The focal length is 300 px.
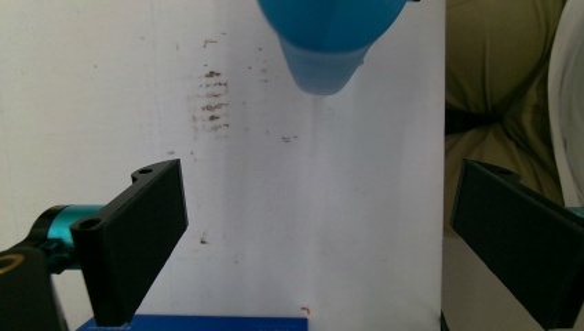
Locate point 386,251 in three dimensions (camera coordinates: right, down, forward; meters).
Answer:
(0.101, 0.092, 0.319)

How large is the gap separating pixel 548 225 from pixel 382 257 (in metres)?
0.27

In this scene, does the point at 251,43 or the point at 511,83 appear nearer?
the point at 251,43

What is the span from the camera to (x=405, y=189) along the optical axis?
1.028ft

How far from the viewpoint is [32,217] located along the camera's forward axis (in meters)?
0.34

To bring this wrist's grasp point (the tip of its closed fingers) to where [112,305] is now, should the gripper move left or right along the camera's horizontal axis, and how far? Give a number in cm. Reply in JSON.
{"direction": "left", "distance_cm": 5.0}

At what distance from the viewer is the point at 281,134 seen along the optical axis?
1.036ft

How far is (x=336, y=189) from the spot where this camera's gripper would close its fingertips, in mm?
208

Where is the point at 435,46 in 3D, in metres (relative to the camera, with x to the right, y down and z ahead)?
(0.146, -0.121, 0.301)

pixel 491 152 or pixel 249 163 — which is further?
pixel 491 152

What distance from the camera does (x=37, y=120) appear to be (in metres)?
0.33

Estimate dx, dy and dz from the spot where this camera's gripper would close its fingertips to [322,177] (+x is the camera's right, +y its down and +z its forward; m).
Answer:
(0.023, 0.005, 0.203)

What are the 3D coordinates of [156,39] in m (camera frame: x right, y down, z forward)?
(-0.145, -0.134, 0.316)

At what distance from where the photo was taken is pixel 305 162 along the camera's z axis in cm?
31.7

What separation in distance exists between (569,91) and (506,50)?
91 mm

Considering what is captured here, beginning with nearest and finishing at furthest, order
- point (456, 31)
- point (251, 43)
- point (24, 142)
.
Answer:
point (251, 43) < point (24, 142) < point (456, 31)

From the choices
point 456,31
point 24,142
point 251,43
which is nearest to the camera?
point 251,43

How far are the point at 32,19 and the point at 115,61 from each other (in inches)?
3.98

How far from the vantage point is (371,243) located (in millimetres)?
319

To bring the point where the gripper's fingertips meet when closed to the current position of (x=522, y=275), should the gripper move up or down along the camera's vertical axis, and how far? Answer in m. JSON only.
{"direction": "down", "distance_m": 0.020}

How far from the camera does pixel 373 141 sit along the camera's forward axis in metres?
0.31

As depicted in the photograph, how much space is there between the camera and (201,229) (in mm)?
328

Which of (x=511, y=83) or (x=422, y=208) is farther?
(x=511, y=83)

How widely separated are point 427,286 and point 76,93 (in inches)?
17.16

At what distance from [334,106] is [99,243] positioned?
0.898 ft

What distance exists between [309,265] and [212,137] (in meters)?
0.17

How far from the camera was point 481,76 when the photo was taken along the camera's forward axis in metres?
0.43
